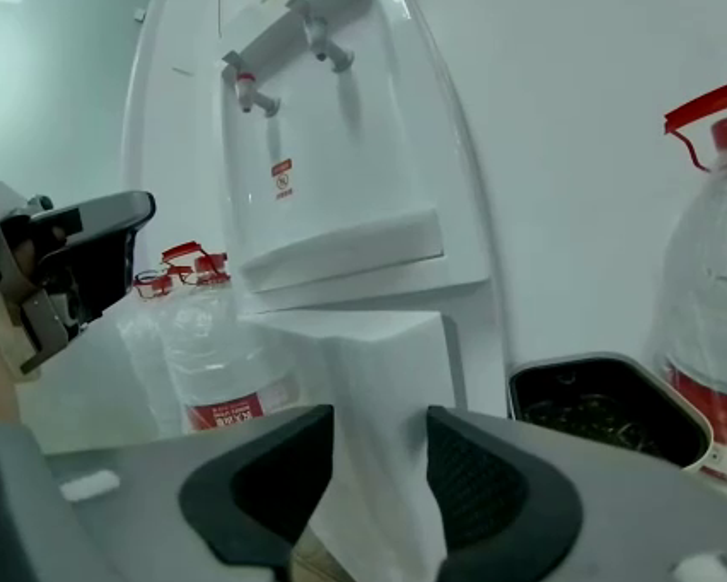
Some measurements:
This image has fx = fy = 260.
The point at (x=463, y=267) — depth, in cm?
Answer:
Maybe 17.9 cm.
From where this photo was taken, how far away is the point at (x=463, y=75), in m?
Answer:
Roughly 0.374 m.
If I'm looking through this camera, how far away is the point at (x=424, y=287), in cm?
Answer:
I'd say 19.5 cm.
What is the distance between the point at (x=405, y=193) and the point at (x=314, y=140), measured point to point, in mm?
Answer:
Somewhere around 129 mm.
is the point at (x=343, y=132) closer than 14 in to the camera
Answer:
Yep.
